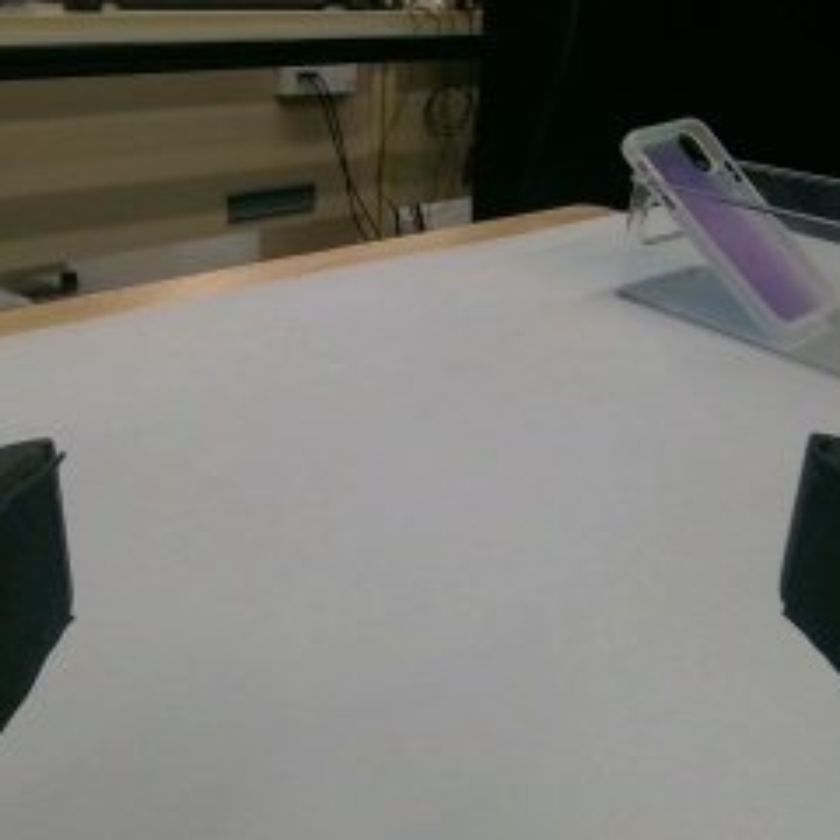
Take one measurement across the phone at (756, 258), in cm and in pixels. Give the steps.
True size ≈ 15.3 cm
Opposite edges: (654, 126), (813, 331)
Size in the image = sqrt((813 - 654)^2 + (331 - 126)^2) = 259 px
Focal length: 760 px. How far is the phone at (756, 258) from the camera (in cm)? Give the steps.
Depth = focal length * true size / size in the image = 760 * 15.3 / 259 = 44.9 cm
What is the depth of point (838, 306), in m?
0.440
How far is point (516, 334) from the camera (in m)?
0.420
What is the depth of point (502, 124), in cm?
145.3
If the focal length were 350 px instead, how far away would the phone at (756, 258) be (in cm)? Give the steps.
Depth = focal length * true size / size in the image = 350 * 15.3 / 259 = 20.7 cm
